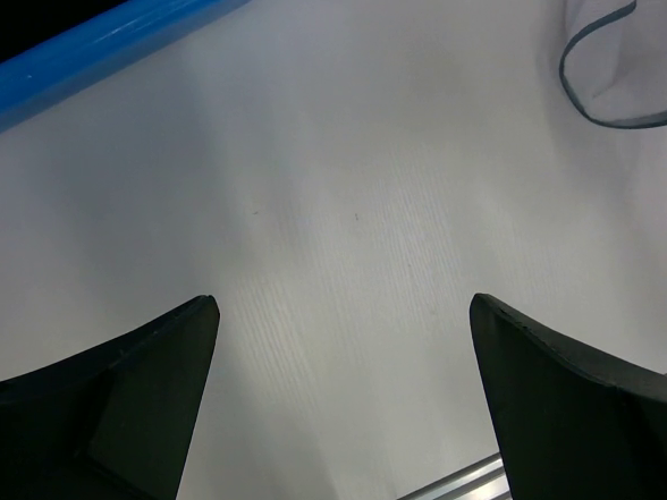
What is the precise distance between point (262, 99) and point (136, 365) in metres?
0.302

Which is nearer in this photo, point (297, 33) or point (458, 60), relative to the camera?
point (297, 33)

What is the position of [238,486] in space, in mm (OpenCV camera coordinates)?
(-83, 207, 385)

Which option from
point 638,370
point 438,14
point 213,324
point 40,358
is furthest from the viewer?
point 438,14

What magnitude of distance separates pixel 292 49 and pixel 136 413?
1.085ft

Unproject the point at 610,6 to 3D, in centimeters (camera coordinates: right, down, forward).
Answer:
(27.4, -24.1, 42.9)

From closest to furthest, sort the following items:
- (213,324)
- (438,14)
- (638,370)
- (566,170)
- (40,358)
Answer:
(638,370) → (213,324) → (40,358) → (438,14) → (566,170)

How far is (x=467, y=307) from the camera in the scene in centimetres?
42.3

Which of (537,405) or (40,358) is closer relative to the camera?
(537,405)

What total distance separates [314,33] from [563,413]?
35.2cm

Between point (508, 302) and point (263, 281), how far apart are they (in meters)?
0.241

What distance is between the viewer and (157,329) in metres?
0.111

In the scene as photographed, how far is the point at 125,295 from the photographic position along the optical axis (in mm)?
347

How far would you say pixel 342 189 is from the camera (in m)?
0.380

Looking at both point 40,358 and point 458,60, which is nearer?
point 40,358

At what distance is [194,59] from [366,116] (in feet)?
0.476

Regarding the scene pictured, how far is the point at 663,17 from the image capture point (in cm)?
44.1

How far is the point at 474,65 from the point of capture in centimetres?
40.0

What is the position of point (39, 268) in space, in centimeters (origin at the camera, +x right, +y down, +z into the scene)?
(-22.0, 1.4, 33.0)

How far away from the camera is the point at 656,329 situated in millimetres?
486

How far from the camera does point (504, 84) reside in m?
0.409

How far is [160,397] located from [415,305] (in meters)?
0.326

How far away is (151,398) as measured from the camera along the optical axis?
0.101 meters
